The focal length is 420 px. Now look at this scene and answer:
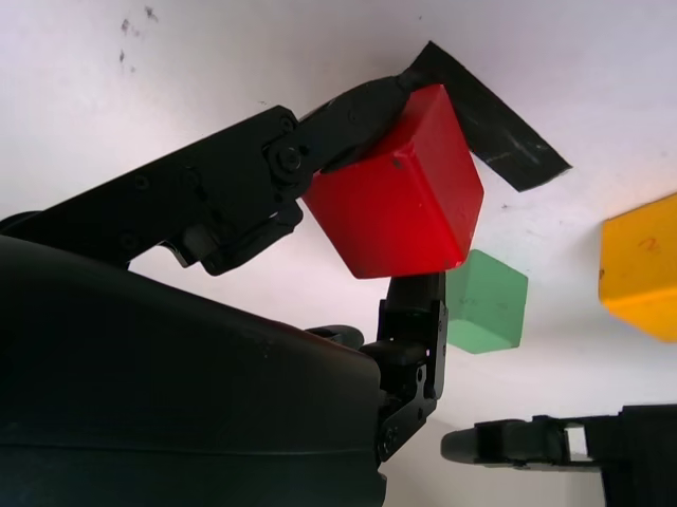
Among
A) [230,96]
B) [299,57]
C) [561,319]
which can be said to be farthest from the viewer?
[561,319]

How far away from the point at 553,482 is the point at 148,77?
1.023 metres

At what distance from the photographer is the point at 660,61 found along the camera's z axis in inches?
5.31

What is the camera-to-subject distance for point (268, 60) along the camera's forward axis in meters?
0.181

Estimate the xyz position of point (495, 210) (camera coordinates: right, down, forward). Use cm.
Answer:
(8.0, -2.4, 22.5)

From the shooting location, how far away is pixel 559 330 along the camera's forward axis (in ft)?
1.089

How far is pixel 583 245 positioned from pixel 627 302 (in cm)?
6.6

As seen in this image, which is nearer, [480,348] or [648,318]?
[648,318]

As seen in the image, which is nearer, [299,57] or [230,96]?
[299,57]

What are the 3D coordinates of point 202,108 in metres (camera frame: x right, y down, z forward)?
(-0.078, -0.079, 0.224)

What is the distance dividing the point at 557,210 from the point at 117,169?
305 millimetres

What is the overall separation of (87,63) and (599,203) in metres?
0.273

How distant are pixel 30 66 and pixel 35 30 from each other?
0.036m

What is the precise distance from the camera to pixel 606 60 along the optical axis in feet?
0.456

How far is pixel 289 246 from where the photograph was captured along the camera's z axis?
1.120ft

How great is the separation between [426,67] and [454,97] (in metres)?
0.018

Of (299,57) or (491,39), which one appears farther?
(299,57)

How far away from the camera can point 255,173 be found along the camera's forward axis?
0.088 m

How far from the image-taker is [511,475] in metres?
0.830

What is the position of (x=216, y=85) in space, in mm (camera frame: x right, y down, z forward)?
(-65, -84, 205)

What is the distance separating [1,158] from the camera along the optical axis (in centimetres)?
35.8

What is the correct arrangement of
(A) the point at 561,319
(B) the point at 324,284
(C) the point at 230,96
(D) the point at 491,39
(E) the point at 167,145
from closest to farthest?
(D) the point at 491,39 → (C) the point at 230,96 → (E) the point at 167,145 → (A) the point at 561,319 → (B) the point at 324,284

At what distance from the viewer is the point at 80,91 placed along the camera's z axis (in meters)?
0.244
